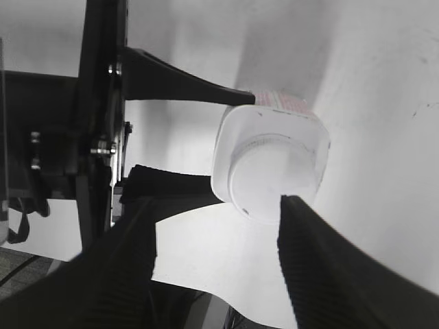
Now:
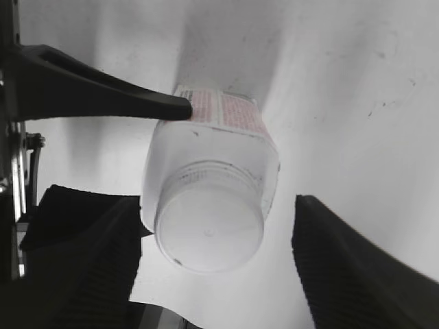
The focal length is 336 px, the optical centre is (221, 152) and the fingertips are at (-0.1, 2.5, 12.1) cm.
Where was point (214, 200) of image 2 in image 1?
[277, 159]
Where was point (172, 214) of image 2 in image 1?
[242, 171]
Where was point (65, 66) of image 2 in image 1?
[159, 60]
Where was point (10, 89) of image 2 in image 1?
[125, 77]
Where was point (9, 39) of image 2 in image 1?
[120, 41]
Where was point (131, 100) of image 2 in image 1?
[207, 88]
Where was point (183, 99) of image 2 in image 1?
[247, 91]
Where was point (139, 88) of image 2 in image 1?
[211, 83]
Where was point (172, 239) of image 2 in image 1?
[242, 192]
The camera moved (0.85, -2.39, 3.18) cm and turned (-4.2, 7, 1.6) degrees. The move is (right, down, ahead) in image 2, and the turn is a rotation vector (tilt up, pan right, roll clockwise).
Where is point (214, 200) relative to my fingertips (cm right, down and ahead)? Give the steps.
Same point in image 1: (277, 159)
Lens distortion: small
Corrected for the turn = (277, 159) rotated by (4.2, -7, -1.6) degrees = (235, 133)
Shift in y = 133 − 200 = -67 px
Pixels from centre = 133 − 152 = -19 px
Depth = (focal length × move down − pixels from centre × move ahead) ÷ shift = (336 × (-2.39) − (-19) × 3.18) ÷ (-67) = (-803.04 − (-60.42)) ÷ (-67) = -742.62 ÷ (-67) = 11.1 cm
Right of the camera = (x − centre x) × depth ÷ focal length = (214 − 221) × 11.1 ÷ 336 = -0.2 cm
Down from the camera = (y − centre y) × depth ÷ focal length = (200 − 152) × 11.1 ÷ 336 = 1.6 cm
From the fingertips = (right, down, depth) − fingertips = (-0.2, 1.6, 11.1) − (-0.1, 2.5, 12.1) = (-0.1, -0.9, -1.0) cm
Would the fingertips close on that exact spot? maybe
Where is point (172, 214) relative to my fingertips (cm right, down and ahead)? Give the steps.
Same point in image 1: (242, 171)
Lens distortion: small
Corrected for the turn = (242, 171) rotated by (4.2, -7, -1.6) degrees = (201, 146)
Shift in y = 146 − 214 = -68 px
Pixels from centre = 146 − 152 = -6 px
Depth = (focal length × move down − pixels from centre × move ahead) ÷ shift = (336 × (-2.39) − (-6) × 3.18) ÷ (-68) = (-803.04 − (-19.08)) ÷ (-68) = -783.96 ÷ (-68) = 11.5 cm
Right of the camera = (x − centre x) × depth ÷ focal length = (172 − 221) × 11.5 ÷ 336 = -1.7 cm
Down from the camera = (y − centre y) × depth ÷ focal length = (214 − 152) × 11.5 ÷ 336 = 2.1 cm
From the fingertips = (right, down, depth) − fingertips = (-1.7, 2.1, 11.5) − (-0.1, 2.5, 12.1) = (-1.6, -0.4, -0.6) cm
Would the fingertips close on that exact spot? yes
